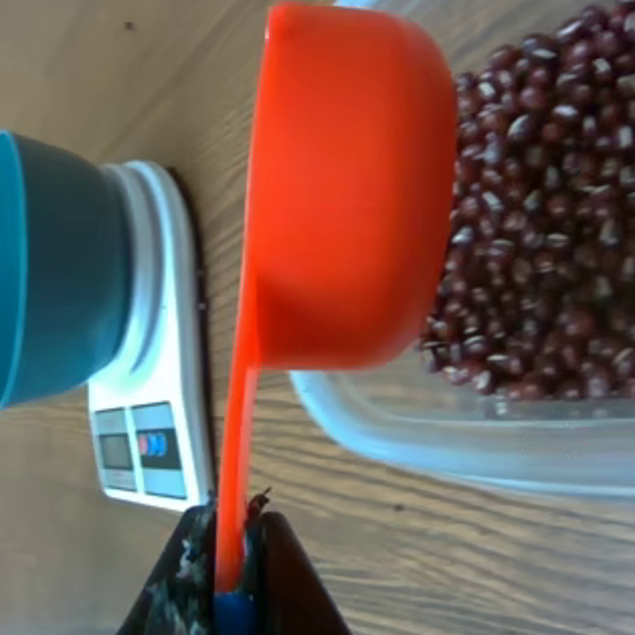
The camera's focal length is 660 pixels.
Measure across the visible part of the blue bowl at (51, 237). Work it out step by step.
Physical size ≈ 13.7 cm
Opposite edges: (52, 146), (52, 393)
Apparent size = 393 - 146 = 247 px
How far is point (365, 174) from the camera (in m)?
0.092
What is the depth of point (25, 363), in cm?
33.9
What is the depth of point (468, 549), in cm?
21.7
